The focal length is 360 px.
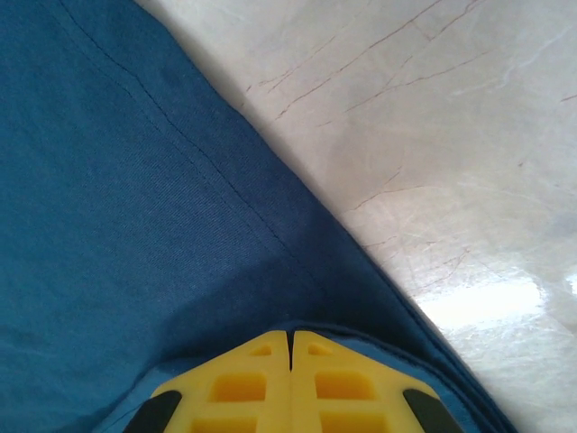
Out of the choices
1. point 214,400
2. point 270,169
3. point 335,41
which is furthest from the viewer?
point 270,169

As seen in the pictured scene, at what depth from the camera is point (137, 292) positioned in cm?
14.6

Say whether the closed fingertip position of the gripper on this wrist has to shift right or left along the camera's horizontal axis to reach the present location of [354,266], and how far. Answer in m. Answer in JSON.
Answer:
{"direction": "right", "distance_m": 0.021}

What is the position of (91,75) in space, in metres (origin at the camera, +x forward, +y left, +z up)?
(0.113, 0.062, 0.046)

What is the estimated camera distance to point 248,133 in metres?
0.104

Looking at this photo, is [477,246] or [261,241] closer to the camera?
[477,246]

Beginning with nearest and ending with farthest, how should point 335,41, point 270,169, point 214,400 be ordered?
point 214,400 < point 335,41 < point 270,169

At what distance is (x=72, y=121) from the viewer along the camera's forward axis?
12.1cm

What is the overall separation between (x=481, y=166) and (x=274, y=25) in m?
0.063

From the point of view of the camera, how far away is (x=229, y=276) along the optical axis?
13.0cm

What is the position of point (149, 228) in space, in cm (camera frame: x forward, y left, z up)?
(13.1, 5.0, -0.4)

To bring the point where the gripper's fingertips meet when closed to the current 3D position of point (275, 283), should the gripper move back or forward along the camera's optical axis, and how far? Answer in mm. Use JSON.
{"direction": "forward", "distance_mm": 33}

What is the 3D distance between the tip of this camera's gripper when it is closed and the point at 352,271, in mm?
34

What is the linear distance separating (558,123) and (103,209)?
14.2 centimetres

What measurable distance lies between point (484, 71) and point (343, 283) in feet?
0.235

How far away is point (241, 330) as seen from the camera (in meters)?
0.141

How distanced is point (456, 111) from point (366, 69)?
0.078 ft

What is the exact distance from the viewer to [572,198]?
0.084 meters

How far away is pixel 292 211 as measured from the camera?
112 mm

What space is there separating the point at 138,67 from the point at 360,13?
0.220 ft

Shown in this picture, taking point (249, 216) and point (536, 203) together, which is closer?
point (536, 203)

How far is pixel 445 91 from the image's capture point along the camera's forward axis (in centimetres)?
8.3

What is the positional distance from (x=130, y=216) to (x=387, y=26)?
4.12 inches

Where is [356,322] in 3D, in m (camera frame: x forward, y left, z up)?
(0.122, -0.025, -0.036)

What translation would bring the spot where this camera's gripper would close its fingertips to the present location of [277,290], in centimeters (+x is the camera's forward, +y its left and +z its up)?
(3.4, 0.4, 0.9)

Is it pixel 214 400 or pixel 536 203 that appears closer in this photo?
pixel 214 400

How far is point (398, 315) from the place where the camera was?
11.4cm
